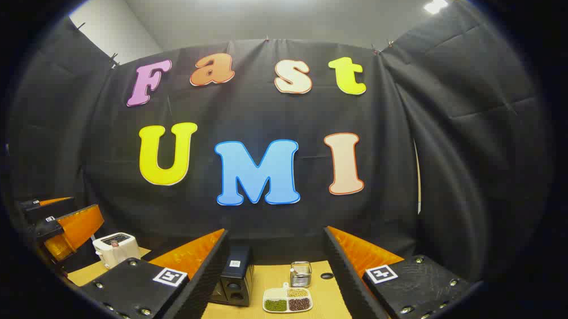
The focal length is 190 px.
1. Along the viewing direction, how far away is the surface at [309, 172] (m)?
Roughly 0.740 m.
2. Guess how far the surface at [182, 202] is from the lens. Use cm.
66.7 cm or so.
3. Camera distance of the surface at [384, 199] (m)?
Somewhere near 0.729 m.
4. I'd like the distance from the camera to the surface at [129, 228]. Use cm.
Looks like 58.5 cm.
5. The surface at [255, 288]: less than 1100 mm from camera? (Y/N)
Y.
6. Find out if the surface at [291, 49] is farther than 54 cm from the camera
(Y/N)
Y.
